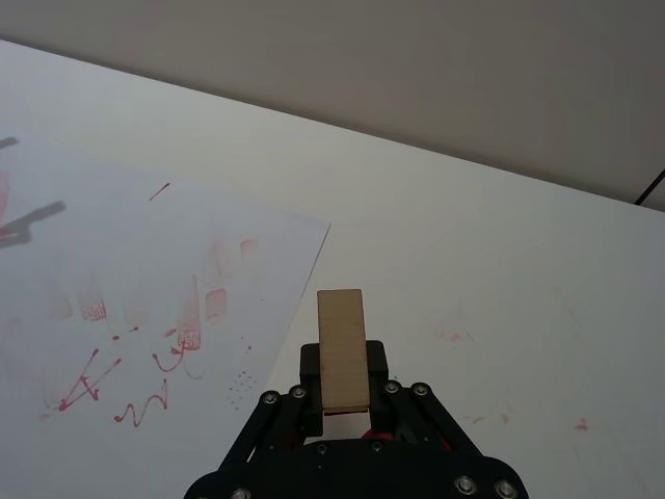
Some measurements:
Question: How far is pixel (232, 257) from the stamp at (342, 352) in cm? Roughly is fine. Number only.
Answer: 14

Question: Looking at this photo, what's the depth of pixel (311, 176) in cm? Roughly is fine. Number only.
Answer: 32

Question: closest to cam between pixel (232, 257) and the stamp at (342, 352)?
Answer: stamp at (342, 352)

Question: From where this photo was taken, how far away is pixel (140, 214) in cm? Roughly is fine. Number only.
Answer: 29

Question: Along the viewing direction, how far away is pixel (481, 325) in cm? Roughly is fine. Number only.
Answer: 26

